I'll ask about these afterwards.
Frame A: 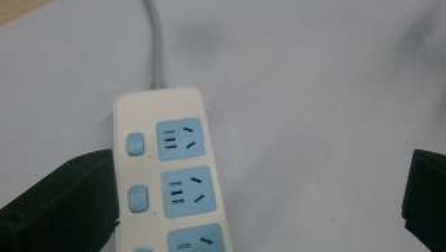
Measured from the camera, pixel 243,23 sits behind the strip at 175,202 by 5.8 inches.
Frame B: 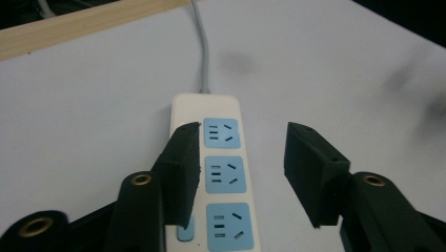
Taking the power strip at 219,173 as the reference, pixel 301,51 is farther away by 6.7 inches.
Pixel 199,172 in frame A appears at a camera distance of 8.3 inches.
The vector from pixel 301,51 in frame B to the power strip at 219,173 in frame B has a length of 10.5 inches.
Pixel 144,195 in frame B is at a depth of 2.4 inches.
